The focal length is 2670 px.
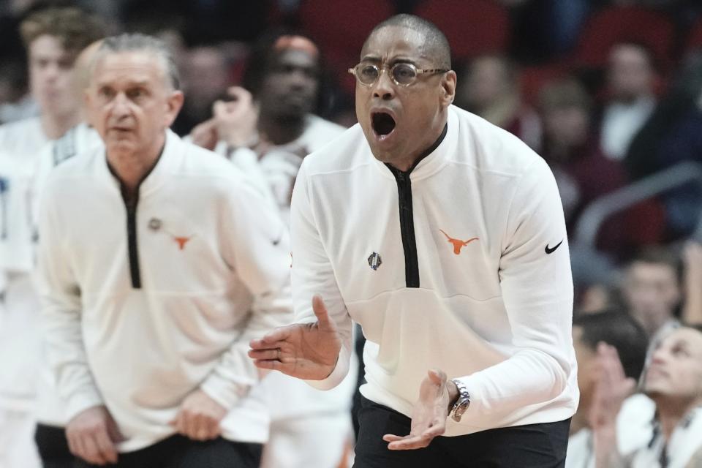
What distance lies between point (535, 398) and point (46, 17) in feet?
19.6

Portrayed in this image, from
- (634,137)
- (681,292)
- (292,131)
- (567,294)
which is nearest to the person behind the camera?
(567,294)

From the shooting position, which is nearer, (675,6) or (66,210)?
(66,210)

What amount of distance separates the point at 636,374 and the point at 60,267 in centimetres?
251

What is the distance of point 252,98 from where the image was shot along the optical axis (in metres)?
12.2

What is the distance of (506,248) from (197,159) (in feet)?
8.16

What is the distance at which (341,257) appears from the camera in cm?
748

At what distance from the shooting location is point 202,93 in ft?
48.1

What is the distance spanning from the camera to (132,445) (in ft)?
30.6

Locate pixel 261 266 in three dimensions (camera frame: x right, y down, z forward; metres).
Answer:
(-0.31, 0.11, 9.32)

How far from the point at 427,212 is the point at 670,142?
32.0ft

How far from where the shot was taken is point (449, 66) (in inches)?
281

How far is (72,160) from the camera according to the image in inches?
380

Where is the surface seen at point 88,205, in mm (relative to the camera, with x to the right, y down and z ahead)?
(-919, -101, 9367)

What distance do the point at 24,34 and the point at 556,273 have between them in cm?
633

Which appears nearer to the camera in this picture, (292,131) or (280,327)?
(280,327)

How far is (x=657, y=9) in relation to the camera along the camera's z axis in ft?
60.3

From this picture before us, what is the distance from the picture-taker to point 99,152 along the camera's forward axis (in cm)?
962

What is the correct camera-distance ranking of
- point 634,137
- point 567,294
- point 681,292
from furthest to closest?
point 634,137, point 681,292, point 567,294

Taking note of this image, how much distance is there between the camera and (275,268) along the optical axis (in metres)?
9.39

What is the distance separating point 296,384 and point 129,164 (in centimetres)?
248

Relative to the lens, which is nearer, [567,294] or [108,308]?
[567,294]

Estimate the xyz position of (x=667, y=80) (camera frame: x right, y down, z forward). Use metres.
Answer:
(2.13, -1.03, 17.92)
